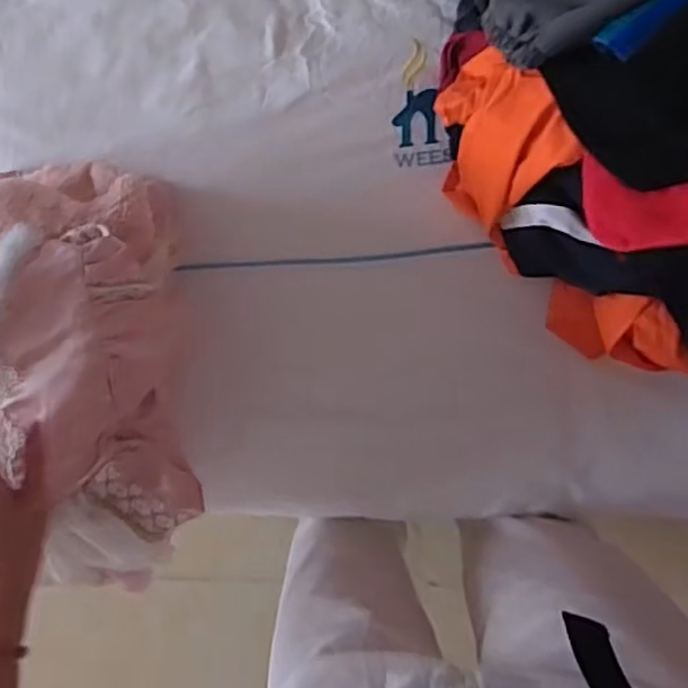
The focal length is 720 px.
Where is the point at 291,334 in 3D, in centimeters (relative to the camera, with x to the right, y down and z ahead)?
(-6.4, -1.7, 82.4)

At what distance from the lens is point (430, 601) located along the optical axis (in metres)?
1.430

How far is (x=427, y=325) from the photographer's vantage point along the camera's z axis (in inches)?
31.06

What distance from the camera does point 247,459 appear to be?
88.1 centimetres

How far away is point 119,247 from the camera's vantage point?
0.639 metres

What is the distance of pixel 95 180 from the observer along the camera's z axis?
70.5 cm

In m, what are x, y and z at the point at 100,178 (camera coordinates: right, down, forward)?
(-0.256, -0.173, 0.708)

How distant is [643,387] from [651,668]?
0.987 feet

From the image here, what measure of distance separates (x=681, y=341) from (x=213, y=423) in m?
0.484

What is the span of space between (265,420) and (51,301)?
12.86 inches

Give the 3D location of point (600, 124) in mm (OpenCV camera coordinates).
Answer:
(217, -194, 635)

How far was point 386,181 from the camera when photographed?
2.662 feet

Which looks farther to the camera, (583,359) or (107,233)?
(583,359)

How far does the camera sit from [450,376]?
795 mm

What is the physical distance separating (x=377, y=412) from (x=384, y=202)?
23.1 centimetres

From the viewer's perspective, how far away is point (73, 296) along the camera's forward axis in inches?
24.01

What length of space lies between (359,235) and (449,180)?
4.62 inches

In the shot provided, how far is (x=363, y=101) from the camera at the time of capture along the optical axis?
79.0 cm

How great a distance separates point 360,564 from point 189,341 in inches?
11.63
